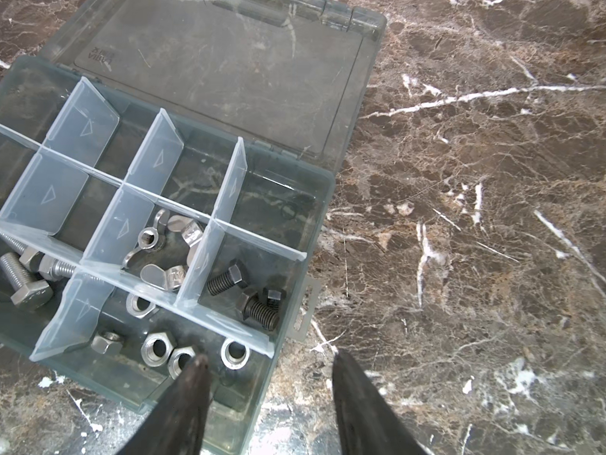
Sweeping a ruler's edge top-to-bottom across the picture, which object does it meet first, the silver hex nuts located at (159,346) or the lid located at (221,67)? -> the lid
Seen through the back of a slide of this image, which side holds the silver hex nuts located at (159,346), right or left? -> right
